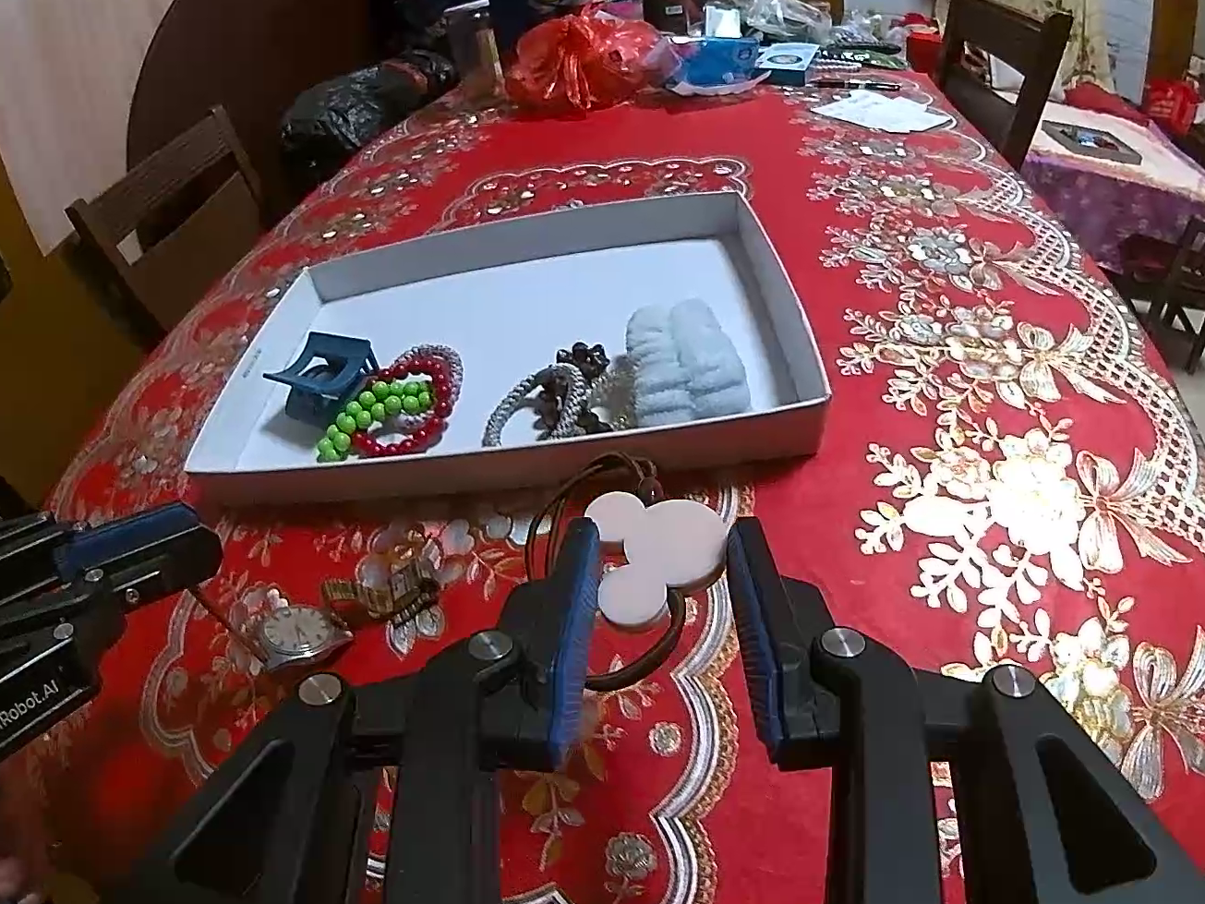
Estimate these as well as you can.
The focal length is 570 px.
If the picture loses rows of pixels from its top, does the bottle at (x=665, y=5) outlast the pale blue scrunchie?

No

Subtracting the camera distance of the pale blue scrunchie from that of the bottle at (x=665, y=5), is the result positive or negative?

Positive

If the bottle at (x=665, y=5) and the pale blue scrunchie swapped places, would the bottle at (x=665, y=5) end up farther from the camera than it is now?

No

